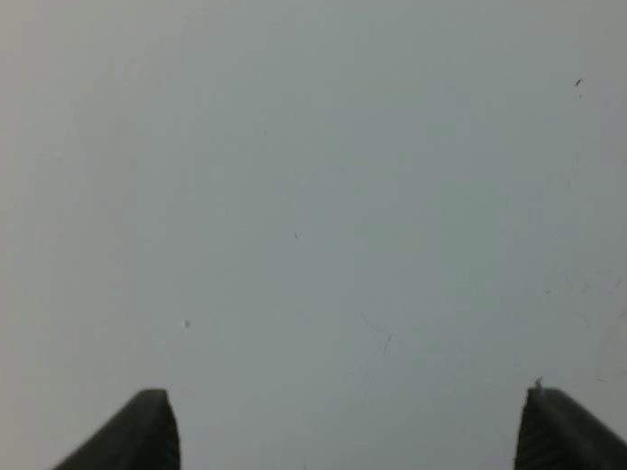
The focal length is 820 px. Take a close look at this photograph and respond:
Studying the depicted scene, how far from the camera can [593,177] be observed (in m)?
0.487

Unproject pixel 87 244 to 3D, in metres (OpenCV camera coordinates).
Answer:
(-0.083, 0.003, 0.304)

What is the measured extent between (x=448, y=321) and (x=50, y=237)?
22.1cm

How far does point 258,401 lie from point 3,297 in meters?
0.127

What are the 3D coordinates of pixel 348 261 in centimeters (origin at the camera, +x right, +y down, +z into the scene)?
(1.6, 1.2, 38.3)

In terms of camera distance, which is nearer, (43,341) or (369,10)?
(43,341)

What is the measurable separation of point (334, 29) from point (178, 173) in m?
0.093

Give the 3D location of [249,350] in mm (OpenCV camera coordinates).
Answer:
(-28, 51, 359)

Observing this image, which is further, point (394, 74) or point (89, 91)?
point (394, 74)

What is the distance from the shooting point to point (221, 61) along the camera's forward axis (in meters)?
0.321

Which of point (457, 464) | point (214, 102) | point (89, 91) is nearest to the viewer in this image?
point (89, 91)

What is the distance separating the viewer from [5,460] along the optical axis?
0.992ft

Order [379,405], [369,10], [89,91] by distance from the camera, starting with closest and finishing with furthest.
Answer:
[89,91], [369,10], [379,405]

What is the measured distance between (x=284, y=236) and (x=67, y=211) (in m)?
0.097

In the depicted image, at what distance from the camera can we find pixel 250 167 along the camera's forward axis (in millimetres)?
340

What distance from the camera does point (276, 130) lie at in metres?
0.343

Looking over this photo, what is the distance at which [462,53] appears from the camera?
1.308ft

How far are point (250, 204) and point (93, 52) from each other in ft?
0.293

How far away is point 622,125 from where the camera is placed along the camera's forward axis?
494 millimetres

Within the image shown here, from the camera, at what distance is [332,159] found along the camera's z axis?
0.364 metres

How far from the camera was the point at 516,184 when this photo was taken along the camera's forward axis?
44.5 centimetres

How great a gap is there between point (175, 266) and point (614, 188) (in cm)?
30.0

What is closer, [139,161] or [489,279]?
[139,161]
